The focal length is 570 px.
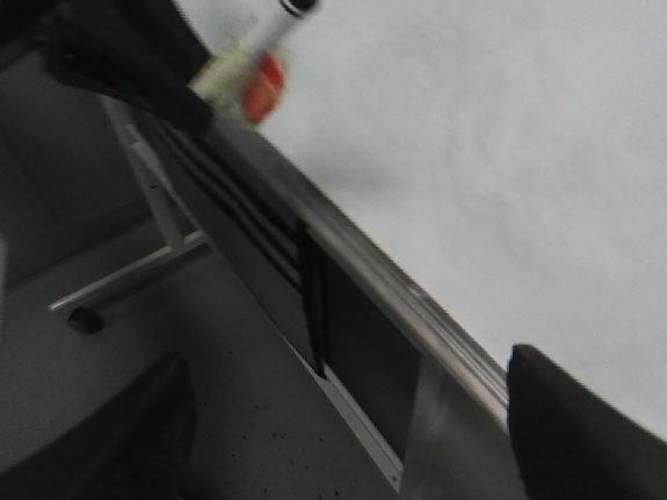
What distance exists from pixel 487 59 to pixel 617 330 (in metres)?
0.137

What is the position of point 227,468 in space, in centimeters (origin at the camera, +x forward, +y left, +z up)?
(116.4, 21.1, -43.6)

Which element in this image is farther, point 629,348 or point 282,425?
point 282,425

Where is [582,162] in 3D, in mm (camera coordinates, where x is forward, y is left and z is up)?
(242, -107, 37)

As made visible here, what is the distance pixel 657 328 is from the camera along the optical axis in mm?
221

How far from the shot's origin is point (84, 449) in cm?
7.9

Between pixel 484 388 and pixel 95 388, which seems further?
pixel 95 388

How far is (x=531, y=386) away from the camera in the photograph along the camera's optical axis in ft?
0.305

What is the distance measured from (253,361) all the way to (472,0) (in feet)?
3.669

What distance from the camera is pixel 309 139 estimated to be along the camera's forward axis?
1.127 feet

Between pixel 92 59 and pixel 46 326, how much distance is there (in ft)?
4.300

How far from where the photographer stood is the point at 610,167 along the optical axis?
0.769ft

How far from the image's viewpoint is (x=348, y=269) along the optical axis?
317 millimetres

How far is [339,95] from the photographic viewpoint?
1.080 feet

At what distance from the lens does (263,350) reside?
1.311 metres

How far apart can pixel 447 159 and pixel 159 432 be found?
0.726 ft

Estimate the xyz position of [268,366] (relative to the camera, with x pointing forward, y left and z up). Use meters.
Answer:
(1.288, 0.145, -0.260)

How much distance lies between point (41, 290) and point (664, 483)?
1.589 metres

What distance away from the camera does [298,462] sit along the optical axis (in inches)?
45.69

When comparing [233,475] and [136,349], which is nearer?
[233,475]

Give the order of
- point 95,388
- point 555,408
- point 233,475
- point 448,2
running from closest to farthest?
point 555,408
point 448,2
point 233,475
point 95,388

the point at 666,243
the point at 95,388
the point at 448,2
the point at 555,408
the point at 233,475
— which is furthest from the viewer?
the point at 95,388

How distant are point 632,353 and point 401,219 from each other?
0.124 m
